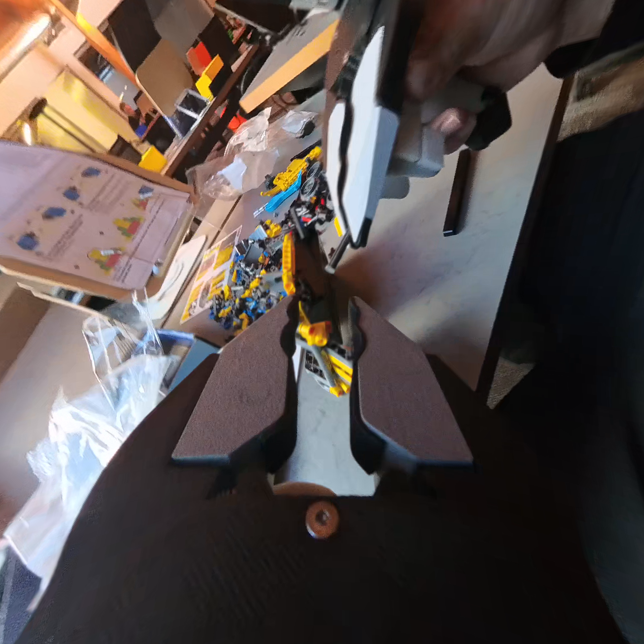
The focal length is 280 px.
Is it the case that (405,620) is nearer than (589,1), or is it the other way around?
(405,620)

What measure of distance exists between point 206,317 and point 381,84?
41.5 centimetres

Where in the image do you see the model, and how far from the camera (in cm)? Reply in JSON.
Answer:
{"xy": [322, 338], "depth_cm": 17.5}

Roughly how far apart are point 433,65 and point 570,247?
8.84 inches

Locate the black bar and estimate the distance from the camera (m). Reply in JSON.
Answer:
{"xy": [456, 194], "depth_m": 0.249}

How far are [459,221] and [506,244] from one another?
0.162ft

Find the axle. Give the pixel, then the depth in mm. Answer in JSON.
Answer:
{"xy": [338, 255], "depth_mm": 166}

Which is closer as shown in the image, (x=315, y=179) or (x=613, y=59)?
(x=315, y=179)

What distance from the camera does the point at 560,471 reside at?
19.0 cm

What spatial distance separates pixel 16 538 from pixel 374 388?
0.402 m

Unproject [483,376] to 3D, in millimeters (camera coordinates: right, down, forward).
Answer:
(104, 35, 178)

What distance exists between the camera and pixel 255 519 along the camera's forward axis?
0.049 m

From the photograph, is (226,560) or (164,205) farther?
(164,205)

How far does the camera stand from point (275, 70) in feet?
2.216

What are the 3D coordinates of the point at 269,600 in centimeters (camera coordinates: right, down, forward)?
(-0.8, 4.1, 4.1)

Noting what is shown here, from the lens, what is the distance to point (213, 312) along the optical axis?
0.453 metres

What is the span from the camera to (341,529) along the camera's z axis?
4.9 centimetres

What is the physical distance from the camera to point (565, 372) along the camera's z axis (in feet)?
0.730

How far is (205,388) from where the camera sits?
0.266ft

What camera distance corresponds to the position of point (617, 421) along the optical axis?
0.183 m
